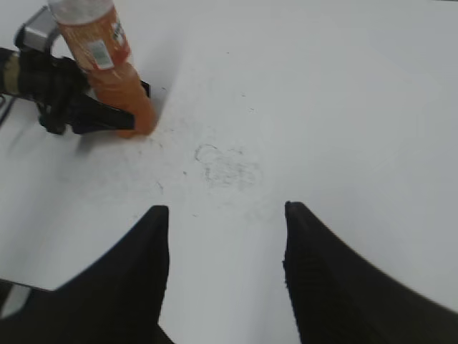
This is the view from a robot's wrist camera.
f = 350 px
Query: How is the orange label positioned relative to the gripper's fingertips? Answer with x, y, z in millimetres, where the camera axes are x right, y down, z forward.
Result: (-129, -139, 226)
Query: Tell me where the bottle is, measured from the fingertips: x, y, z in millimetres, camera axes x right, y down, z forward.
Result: (-131, -151, 212)
